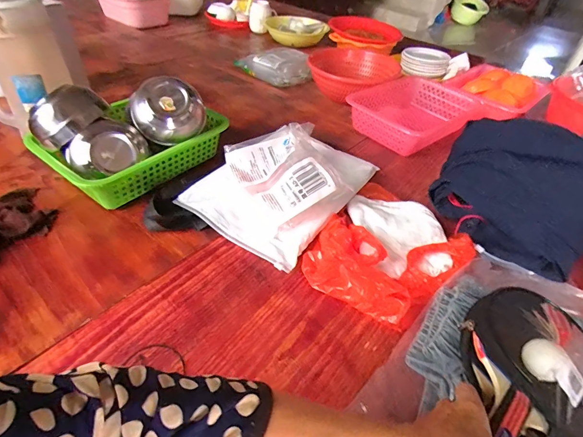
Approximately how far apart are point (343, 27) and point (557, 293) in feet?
3.843

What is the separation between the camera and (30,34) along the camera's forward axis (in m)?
0.604

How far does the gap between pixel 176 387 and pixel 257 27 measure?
62.16 inches

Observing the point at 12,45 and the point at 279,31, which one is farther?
the point at 279,31

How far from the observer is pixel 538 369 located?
0.344m

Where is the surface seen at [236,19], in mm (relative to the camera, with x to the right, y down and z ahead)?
(-251, -913, 1598)

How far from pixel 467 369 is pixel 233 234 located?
0.356m

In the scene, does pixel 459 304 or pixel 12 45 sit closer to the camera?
pixel 459 304

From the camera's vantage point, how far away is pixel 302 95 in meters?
1.018

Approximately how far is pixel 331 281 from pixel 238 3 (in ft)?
5.230

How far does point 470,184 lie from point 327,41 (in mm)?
1054

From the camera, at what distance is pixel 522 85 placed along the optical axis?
3.189 ft

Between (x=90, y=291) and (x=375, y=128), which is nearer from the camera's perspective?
(x=90, y=291)

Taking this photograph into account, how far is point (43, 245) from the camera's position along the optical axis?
20.76 inches

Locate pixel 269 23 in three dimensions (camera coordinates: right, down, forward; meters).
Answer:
(-0.087, -0.786, 1.407)

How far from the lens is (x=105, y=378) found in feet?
0.697

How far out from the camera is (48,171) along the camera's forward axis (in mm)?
655

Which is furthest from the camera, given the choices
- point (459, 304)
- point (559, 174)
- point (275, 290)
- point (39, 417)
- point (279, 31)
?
point (279, 31)

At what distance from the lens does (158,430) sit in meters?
0.205

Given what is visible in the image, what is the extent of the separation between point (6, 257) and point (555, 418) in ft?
2.270

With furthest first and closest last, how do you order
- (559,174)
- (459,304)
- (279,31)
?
(279,31) → (559,174) → (459,304)

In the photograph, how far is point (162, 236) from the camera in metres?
0.557

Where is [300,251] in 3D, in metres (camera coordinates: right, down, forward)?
(0.014, 0.050, 0.521)
